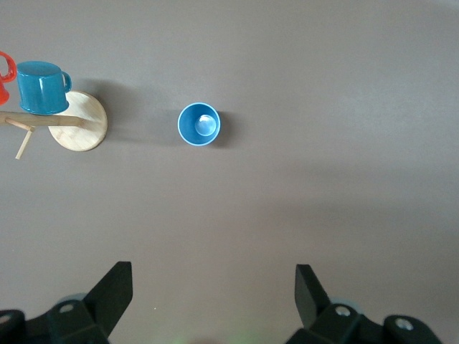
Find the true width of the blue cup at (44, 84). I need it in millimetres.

89 millimetres

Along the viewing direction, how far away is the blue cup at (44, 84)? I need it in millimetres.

449 millimetres

